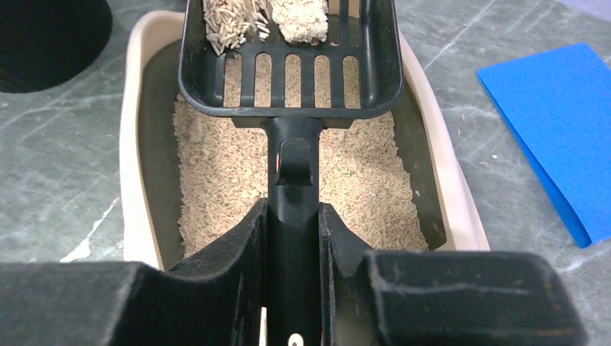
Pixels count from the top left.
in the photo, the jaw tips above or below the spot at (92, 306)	above
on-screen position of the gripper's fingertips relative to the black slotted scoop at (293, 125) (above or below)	below
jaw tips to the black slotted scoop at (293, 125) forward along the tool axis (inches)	0.8
